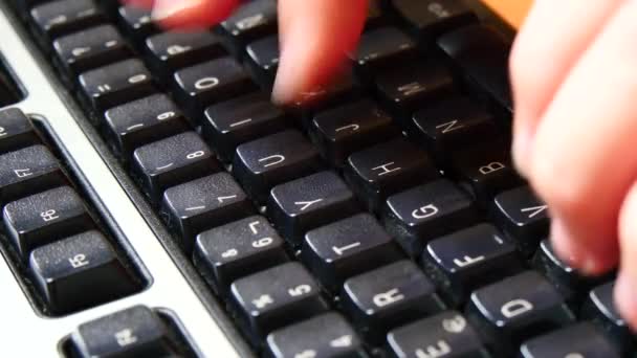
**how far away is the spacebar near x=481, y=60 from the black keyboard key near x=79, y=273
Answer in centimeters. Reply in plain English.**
The vector from the black keyboard key near x=79, y=273 to the spacebar near x=481, y=60 has a length of 10.6 centimeters.

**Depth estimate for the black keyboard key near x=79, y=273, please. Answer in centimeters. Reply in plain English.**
The distance between the lens and the black keyboard key near x=79, y=273 is 36.6 centimeters.

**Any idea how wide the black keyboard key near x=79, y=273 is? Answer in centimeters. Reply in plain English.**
The physical width of the black keyboard key near x=79, y=273 comes out to 1.6 centimeters.

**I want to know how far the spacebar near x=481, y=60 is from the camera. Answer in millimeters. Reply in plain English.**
Relative to the camera, the spacebar near x=481, y=60 sits at a depth of 406 millimeters.

